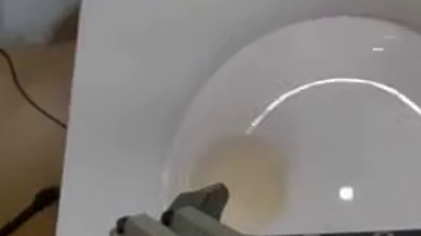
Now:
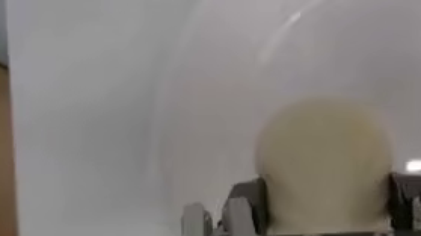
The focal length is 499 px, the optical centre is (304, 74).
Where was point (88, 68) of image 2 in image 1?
[128, 108]
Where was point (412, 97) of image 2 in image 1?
[344, 162]
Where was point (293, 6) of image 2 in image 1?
[275, 91]
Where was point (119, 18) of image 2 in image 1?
[155, 78]
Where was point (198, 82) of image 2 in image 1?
[204, 132]
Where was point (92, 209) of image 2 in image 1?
[114, 205]
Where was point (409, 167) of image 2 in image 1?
[334, 208]
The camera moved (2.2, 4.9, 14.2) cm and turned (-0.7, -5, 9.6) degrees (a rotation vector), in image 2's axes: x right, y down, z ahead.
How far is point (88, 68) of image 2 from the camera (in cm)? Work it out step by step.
Match in image 1: (128, 108)
Lens distortion: small
Without the rotation = (128, 108) rotated by (0.7, 5, -9.6) degrees = (183, 126)
Disparity in x = 183 − 88 = 95 px
Pixels from centre = 183 − 304 = -121 px
Depth = (focal length × move right − pixels from centre × move ahead) / disparity = (499 × 2.2 − (-121) × 14.2) / 95 = (1097.8 − (-1718.2)) / 95 = 2816 / 95 = 29.6 cm
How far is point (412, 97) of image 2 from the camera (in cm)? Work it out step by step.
Match in image 1: (344, 162)
Lens distortion: small
Without the rotation = (344, 162) rotated by (0.7, 5, -9.6) degrees = (402, 145)
Disparity in y = 145 − 97 = 48 px
Pixels from centre = 145 − 74 = 71 px
Depth = (focal length × move down − pixels from centre × move ahead) / disparity = (499 × 4.9 − 71 × 14.2) / 48 = (2445.1 − 1008.2) / 48 = 1436.9 / 48 = 29.9 cm
